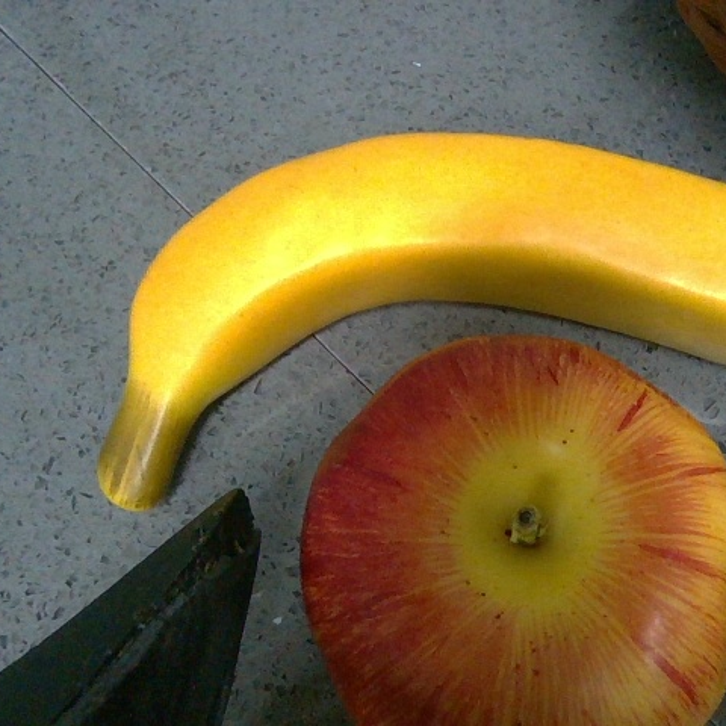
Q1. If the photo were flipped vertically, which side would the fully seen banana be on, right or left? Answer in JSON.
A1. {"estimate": "right"}

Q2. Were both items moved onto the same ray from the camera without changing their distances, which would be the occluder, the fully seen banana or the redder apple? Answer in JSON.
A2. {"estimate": "the redder apple"}

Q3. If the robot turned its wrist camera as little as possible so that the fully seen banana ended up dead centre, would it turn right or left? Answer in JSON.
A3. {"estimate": "right"}

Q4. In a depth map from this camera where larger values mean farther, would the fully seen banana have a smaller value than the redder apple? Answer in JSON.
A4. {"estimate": "no"}

